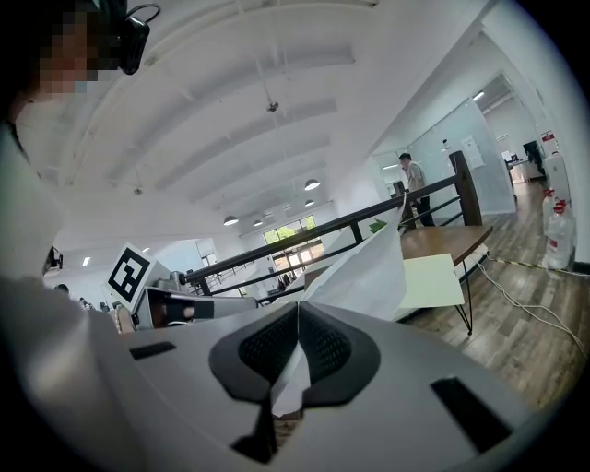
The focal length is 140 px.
> distance from camera to the spot at x=225, y=112? Round it. Reply in plain English.
Roughly 7 ft from the viewpoint.
> Is it the spot at x=387, y=116 or the paper @ x=369, y=272 that's farther from the camera? Reply in plain English.
The spot at x=387, y=116, I'd say.
> Which of the spot at x=239, y=121 and the spot at x=300, y=154 is at the greater distance from the camera? Reply in plain English.
The spot at x=300, y=154.
> What's the depth of the spot at x=171, y=214 in this frame? Round it. Reply in plain English.
Maybe 12 ft.
> Checking: how far is the spot at x=194, y=189 from my camera right now? Round it. Reply in plain English.
Its depth is about 12 ft.
